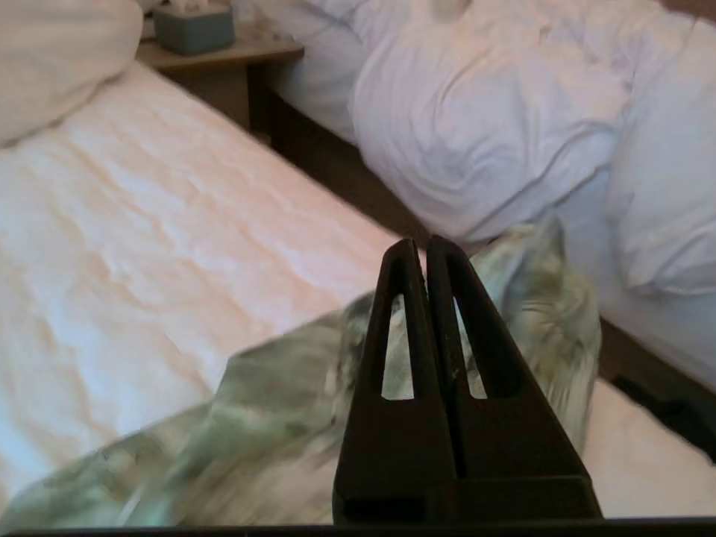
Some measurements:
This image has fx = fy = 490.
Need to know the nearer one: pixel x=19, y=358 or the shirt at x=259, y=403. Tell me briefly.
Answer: Closer: the shirt at x=259, y=403
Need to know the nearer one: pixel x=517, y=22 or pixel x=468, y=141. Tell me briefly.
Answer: Closer: pixel x=468, y=141
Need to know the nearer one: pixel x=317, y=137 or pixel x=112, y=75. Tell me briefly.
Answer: Closer: pixel x=112, y=75
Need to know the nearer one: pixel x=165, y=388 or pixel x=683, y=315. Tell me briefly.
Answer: Closer: pixel x=165, y=388
